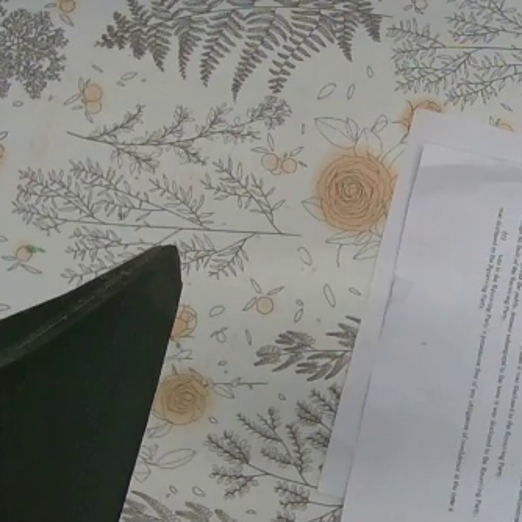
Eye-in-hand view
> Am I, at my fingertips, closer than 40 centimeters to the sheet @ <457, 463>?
Yep.
